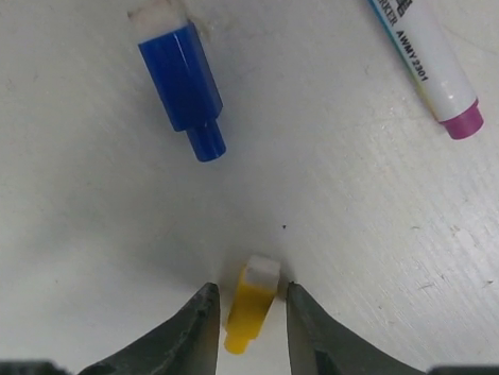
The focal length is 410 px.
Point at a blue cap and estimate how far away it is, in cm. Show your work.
Pixel: (174, 56)
Edge pixels: (166, 34), (217, 156)
Span in pixels = √((217 - 166)² + (156 - 34)²) = 132 px
Physical span ≈ 3.2 cm
Distance = focal length · physical span / span in pixels = 410 · 3.2 / 132 = 9.9 cm
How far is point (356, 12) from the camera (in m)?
0.10
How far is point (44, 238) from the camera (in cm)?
14.5
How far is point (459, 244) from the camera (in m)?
0.13
